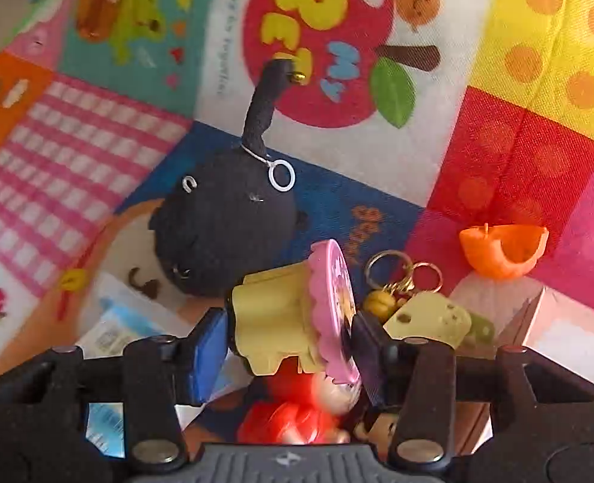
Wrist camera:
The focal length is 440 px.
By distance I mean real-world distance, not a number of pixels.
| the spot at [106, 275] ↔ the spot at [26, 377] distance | 0.227 m |
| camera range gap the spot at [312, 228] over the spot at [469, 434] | 0.141 m |
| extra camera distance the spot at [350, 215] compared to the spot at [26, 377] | 0.227 m |
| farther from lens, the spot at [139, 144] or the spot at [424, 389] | The spot at [139, 144] |
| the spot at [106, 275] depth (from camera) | 0.290 m |
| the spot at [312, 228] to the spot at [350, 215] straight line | 0.028 m |
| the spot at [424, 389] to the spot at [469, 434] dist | 0.106 m |
